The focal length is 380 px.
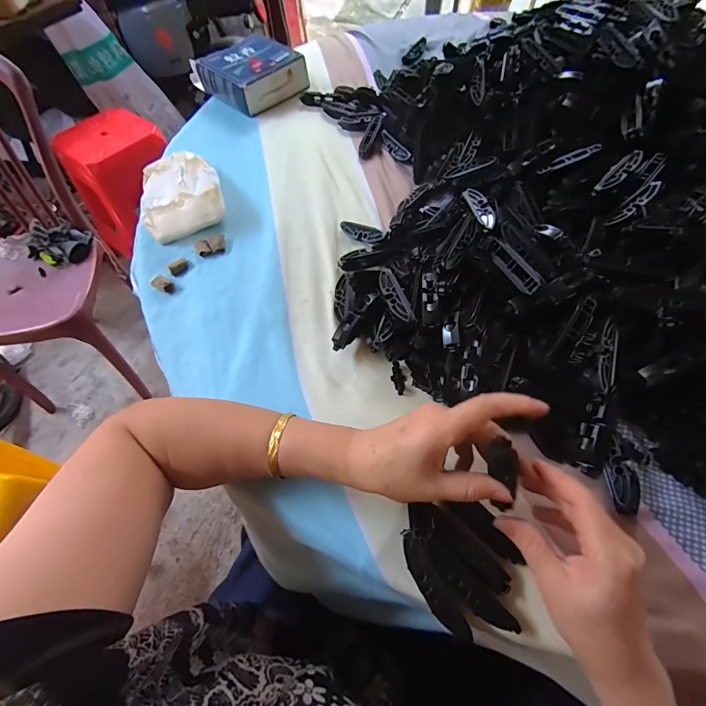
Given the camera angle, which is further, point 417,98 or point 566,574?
point 417,98

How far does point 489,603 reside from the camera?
276mm

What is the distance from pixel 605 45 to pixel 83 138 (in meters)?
1.567

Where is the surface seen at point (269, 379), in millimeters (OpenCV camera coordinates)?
(-87, 28, 392)

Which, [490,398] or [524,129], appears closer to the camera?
[490,398]

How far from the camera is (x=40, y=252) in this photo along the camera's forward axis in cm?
109.9

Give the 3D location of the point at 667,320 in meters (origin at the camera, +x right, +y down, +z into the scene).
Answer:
(0.285, -0.029, 0.342)

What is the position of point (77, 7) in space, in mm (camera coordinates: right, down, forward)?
(-1067, -1342, 1464)

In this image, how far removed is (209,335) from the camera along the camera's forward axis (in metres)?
0.426

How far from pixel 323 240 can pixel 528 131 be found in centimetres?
30.6

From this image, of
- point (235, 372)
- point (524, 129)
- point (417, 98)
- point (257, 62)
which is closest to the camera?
point (235, 372)

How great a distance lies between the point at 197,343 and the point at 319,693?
32.9cm

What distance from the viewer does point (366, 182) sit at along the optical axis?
556mm

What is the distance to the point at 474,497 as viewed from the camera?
0.831ft

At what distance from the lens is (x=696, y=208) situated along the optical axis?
0.377 m

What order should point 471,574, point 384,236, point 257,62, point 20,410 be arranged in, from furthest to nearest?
point 20,410 > point 257,62 > point 384,236 > point 471,574

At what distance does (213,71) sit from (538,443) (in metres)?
0.775

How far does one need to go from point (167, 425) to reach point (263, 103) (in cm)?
60.9

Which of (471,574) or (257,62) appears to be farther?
(257,62)

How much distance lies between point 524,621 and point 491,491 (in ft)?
0.378

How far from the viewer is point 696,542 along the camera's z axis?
0.297m

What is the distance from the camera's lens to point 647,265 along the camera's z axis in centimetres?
38.0

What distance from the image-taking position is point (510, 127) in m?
0.508
